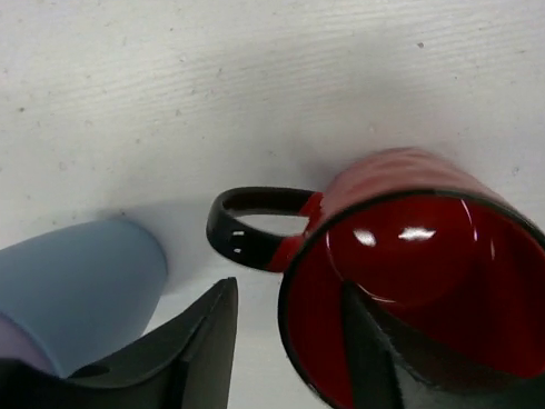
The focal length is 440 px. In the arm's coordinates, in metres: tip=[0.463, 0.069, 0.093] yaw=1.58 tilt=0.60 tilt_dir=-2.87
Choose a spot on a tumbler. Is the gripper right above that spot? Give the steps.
Tumbler: pixel (59, 288)
Going straight down, the gripper lands at: (286, 269)
Error right in the image ≈ -0.082 m
Error up in the image ≈ -0.010 m
Image right, in the arm's axes = (cos(yaw), sin(yaw)) = (cos(1.58), sin(1.58)) = (-0.009, 1.000)
Image up, in the arm's axes = (-sin(yaw), cos(yaw)) = (-1.000, -0.009)
Move = error right × image right + error up × image up = -0.082 × (-0.009, 1.000) + (-0.010) × (-1.000, -0.009) = (0.011, -0.082) m
New position = tip + move = (0.463, 0.069) + (0.011, -0.082) = (0.474, -0.013) m
Length of the move = √(0.011² + (-0.082)²) = 0.083 m
Lined up (within 0.02 m)? 0.083 ≥ 0.02, so no
